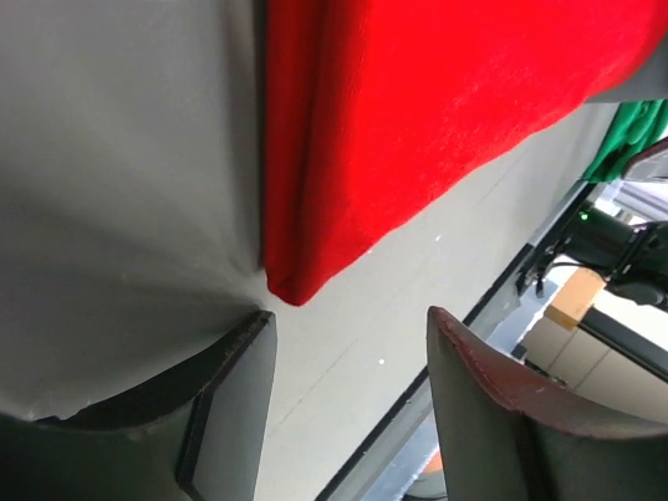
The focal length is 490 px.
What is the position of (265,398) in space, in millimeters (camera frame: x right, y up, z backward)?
(-19, -41, -135)

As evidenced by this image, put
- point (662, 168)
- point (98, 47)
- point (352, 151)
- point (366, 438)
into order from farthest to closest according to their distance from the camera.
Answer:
1. point (366, 438)
2. point (662, 168)
3. point (352, 151)
4. point (98, 47)

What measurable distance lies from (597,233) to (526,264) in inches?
3.65

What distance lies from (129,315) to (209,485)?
41mm

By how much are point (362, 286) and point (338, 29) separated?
12.6 centimetres

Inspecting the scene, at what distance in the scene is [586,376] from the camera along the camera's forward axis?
396.3 centimetres

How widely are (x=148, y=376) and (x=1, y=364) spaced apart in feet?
0.127

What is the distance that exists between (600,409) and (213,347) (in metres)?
0.076

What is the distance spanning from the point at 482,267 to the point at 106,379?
0.299m

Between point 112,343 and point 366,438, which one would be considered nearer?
point 112,343

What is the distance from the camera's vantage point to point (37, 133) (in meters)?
0.069

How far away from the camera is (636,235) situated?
505mm

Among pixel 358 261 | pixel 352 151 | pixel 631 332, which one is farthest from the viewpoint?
pixel 631 332

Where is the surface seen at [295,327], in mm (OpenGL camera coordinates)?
(-13, -27, -171)

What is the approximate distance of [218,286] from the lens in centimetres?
12.3

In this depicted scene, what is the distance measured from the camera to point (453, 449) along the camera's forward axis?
0.107 m

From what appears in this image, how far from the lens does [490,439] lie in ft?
0.254

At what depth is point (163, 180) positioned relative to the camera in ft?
0.299

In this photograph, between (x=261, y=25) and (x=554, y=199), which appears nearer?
(x=261, y=25)

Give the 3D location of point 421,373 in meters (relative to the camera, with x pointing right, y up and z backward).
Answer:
(0.074, -0.105, -0.412)

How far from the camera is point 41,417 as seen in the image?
0.101 metres

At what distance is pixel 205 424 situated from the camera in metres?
0.081

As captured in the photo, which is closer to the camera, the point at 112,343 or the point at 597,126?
the point at 112,343
